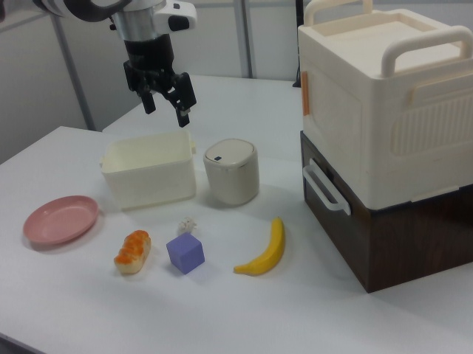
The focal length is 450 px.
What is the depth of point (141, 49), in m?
0.72
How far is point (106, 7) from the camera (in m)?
0.61
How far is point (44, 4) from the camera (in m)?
0.63
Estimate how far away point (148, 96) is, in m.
0.85
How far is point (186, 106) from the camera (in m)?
0.77
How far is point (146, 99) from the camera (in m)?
0.85
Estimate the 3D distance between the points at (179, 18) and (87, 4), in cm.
15.3
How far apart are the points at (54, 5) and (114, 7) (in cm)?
8.1
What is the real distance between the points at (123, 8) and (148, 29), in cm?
4.6
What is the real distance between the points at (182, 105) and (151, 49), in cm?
10.6
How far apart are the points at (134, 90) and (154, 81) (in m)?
0.09
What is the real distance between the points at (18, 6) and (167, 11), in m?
0.21
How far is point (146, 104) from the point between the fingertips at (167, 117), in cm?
4.9
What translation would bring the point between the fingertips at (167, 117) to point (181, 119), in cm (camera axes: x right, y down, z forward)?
3.2, 0.8, -4.1
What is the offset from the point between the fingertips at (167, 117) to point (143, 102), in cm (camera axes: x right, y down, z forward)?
-4.5, -2.9, 0.0
